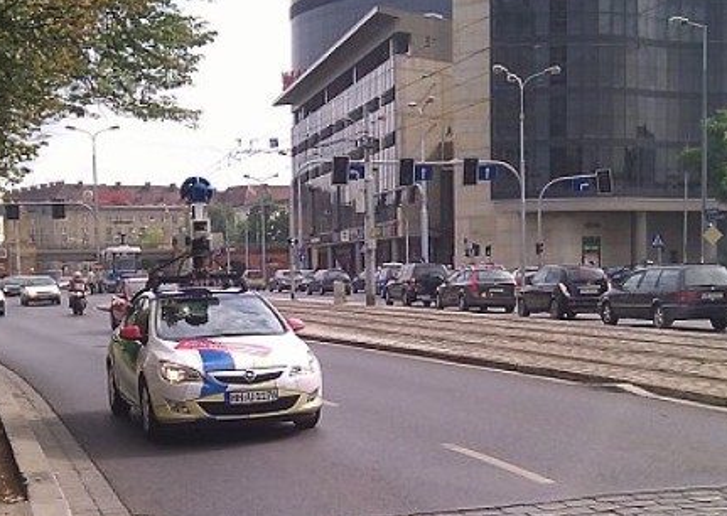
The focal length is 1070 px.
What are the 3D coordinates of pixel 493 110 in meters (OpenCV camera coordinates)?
(9.17, -10.42, 75.06)

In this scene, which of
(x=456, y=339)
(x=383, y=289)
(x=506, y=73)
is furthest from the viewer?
(x=506, y=73)

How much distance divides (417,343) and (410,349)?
4.75ft

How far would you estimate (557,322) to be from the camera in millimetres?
27144

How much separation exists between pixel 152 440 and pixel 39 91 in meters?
3.48

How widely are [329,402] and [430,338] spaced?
9579 millimetres

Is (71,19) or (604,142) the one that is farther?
(604,142)

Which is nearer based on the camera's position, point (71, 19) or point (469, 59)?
point (71, 19)

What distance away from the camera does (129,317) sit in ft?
41.0

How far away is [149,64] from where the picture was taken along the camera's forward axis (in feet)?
53.6

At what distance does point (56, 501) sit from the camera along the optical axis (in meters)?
7.58

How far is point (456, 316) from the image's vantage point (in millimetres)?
30335

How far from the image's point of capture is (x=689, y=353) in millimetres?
17428

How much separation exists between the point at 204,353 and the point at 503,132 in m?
66.3

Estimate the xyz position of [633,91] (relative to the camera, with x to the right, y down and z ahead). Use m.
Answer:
(18.72, -11.52, 73.53)

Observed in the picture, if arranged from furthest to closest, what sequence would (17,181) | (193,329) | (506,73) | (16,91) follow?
1. (506,73)
2. (17,181)
3. (193,329)
4. (16,91)

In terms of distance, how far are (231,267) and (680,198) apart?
62.5 metres

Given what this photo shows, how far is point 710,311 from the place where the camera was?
24.5m

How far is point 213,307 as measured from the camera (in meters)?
11.3

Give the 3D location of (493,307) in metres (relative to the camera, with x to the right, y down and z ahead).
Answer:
(4.70, 1.80, 38.53)

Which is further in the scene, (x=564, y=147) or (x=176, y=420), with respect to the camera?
(x=564, y=147)

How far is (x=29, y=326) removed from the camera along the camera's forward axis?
111ft

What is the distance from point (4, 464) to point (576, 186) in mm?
65802
